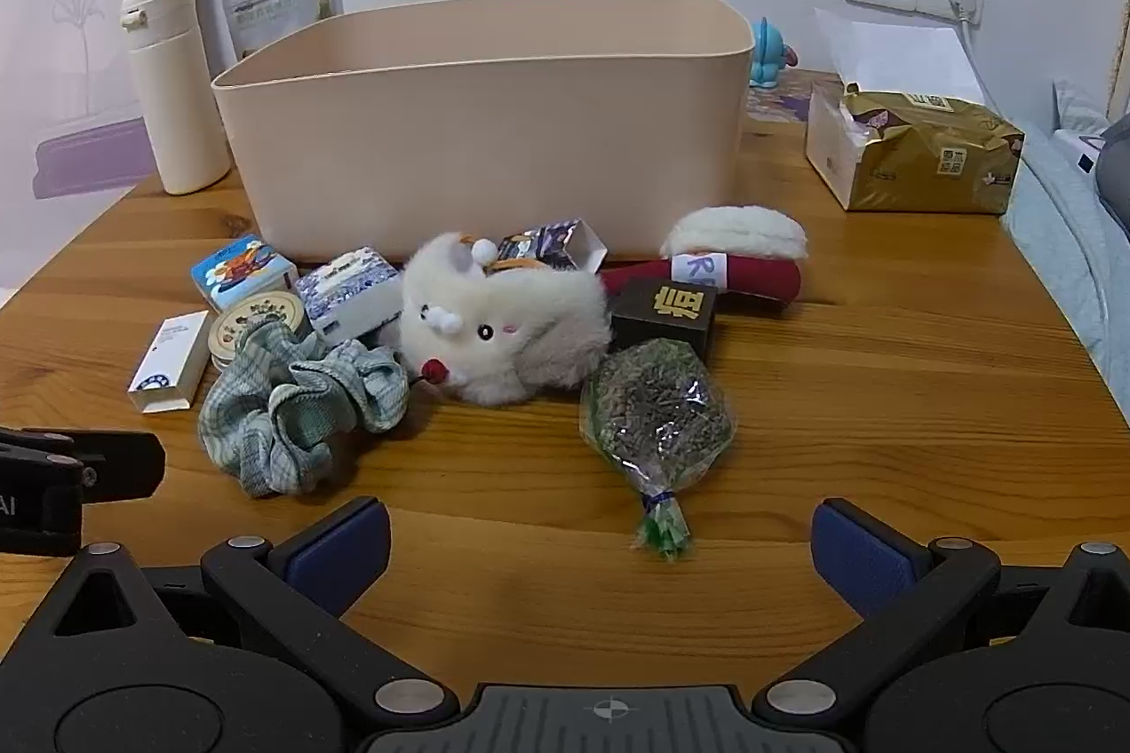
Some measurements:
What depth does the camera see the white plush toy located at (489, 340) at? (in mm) 251 mm.
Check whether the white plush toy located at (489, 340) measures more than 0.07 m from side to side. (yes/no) No.
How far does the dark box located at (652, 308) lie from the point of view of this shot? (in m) 0.264 m.
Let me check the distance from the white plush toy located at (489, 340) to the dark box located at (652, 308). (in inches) 2.6 in.
